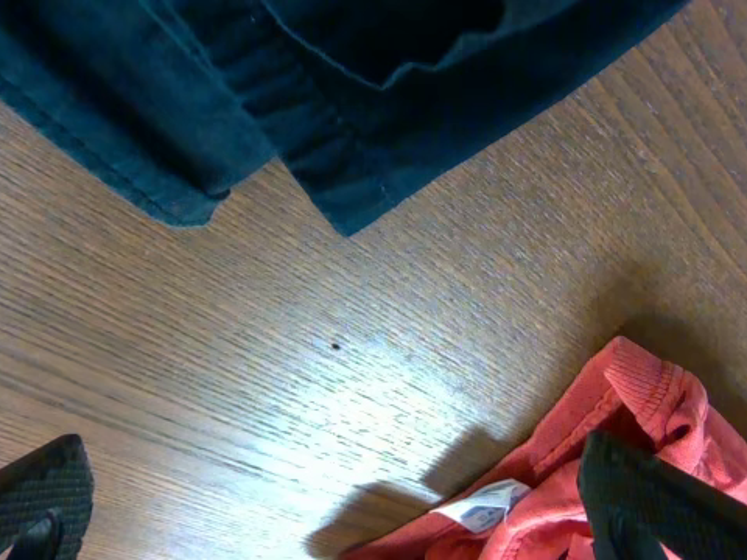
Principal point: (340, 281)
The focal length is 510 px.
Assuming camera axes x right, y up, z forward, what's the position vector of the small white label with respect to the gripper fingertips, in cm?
(5.7, -6.0, 10.8)

